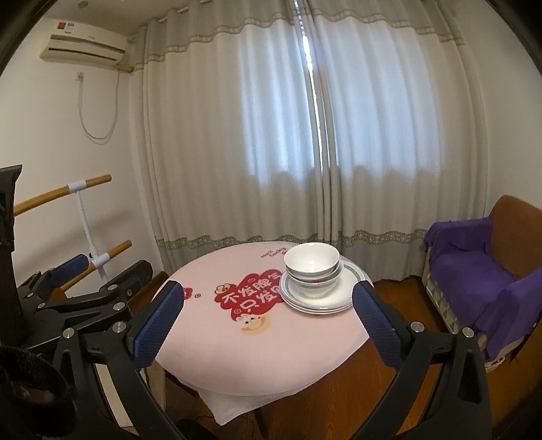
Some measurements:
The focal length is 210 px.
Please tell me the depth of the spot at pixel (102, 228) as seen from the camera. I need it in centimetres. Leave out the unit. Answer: 115
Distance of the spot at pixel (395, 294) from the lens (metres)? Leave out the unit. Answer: 1.17
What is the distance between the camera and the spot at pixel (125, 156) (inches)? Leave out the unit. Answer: 52
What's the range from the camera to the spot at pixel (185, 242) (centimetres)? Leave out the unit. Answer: 150
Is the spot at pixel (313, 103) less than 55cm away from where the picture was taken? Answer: No
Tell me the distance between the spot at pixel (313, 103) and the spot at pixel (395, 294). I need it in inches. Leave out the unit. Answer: 52
